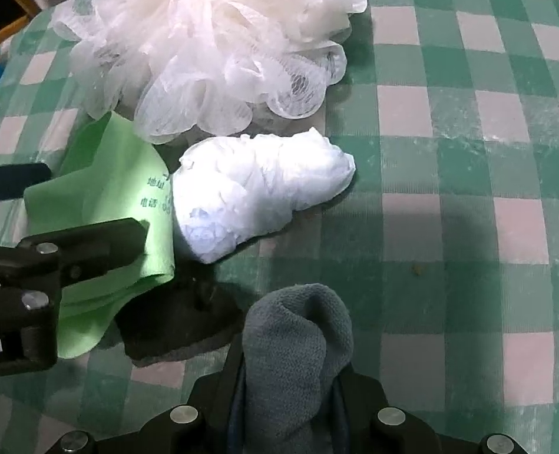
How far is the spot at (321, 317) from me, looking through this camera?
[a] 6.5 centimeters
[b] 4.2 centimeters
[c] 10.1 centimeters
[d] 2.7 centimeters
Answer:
c
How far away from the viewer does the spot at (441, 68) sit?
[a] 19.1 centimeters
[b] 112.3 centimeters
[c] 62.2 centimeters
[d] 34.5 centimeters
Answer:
a
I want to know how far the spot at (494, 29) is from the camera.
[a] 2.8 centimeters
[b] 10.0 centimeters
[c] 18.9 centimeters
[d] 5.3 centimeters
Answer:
c
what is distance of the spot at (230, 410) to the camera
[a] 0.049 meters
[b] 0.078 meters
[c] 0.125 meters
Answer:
b
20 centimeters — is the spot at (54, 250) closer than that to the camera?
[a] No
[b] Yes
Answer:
b
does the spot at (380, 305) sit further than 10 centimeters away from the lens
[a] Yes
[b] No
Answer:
a
